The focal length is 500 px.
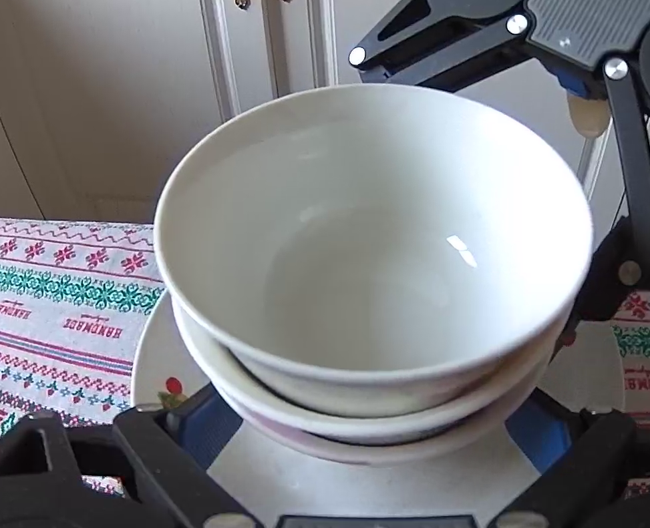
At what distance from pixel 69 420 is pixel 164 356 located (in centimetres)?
8.0

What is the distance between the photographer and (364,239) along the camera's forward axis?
16.3 cm

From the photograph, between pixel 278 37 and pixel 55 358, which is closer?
pixel 55 358

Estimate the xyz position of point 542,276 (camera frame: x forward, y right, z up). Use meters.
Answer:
(0.125, 0.058, -0.003)

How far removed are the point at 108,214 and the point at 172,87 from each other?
0.391 m

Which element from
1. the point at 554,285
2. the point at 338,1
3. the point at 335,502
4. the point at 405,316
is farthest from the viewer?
the point at 338,1

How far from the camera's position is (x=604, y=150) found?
70.6 cm

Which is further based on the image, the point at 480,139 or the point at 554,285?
the point at 480,139

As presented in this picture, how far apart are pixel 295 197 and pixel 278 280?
1.11 inches

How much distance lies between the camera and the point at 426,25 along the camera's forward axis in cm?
17.0

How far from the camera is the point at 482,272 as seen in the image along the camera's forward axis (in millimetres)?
149

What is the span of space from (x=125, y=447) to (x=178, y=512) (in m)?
0.027

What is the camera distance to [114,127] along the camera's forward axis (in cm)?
85.4

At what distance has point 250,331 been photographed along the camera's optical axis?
0.436ft

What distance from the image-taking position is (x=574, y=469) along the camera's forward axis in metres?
0.070

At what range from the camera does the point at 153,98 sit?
792 mm

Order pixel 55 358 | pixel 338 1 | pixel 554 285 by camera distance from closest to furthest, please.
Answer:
pixel 554 285 < pixel 55 358 < pixel 338 1

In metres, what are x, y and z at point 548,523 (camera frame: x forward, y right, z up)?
(0.056, 0.030, -0.036)

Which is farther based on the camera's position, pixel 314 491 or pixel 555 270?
pixel 314 491

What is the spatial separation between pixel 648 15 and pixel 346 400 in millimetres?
144

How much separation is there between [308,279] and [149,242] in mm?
180

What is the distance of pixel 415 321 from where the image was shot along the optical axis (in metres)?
0.145

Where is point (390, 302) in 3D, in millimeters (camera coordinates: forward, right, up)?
(150, 20, -12)
